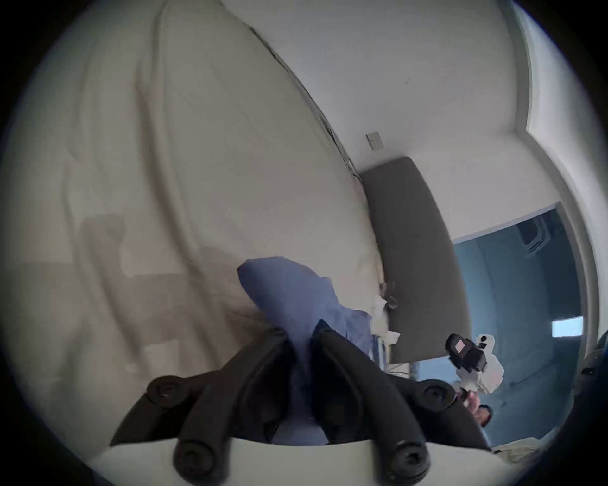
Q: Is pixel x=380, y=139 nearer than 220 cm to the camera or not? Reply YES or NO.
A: YES.
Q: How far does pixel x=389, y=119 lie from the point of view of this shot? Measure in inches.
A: 40.1 in.
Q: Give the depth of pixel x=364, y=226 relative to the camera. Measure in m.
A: 0.948 m.
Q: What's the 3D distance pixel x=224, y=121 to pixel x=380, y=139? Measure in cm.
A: 135.8 cm.
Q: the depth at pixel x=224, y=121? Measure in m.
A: 0.231 m.
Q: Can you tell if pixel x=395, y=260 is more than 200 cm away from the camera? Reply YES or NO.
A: NO.
